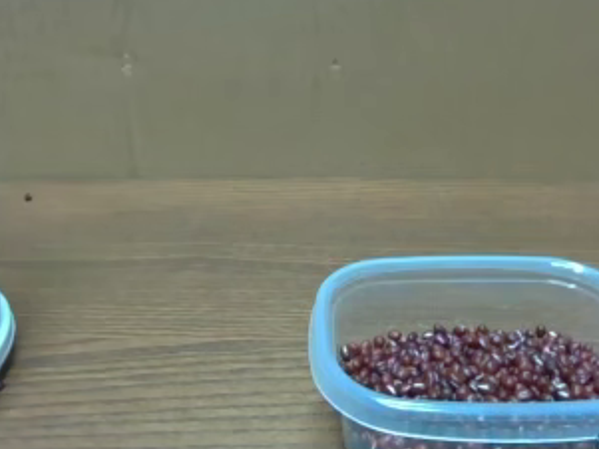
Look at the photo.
the spot at x=170, y=275 distance to camera ... 47.9 cm
depth diff the spot at x=570, y=102 - the spot at x=399, y=412 ... 33.3 cm
lens-to-spot at x=50, y=318 distance ... 43.3 cm
nearer to lens (the spot at x=379, y=118 / the spot at x=80, y=312) ... The spot at x=80, y=312
Euclidean the spot at x=399, y=412–the spot at x=391, y=26 ... 39.6 cm
3D dist the spot at x=170, y=275 to the spot at x=570, y=102 ... 39.1 cm
